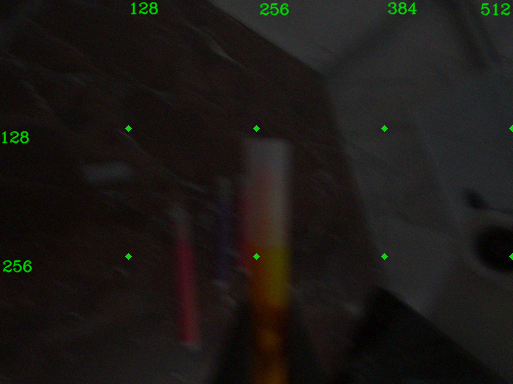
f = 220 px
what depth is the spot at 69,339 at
about 0.182 meters
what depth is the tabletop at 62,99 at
about 0.223 meters
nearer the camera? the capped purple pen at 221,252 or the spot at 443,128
the capped purple pen at 221,252
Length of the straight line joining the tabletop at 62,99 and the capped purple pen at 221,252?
about 0.222 meters
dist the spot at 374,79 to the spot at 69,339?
about 0.840 meters
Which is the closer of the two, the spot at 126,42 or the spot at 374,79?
the spot at 126,42
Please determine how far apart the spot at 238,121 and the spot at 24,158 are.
about 0.265 meters
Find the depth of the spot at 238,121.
about 0.382 meters
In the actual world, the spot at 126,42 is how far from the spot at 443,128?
about 0.693 meters
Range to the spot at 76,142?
about 0.221 meters
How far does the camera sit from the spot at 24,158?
about 0.194 meters
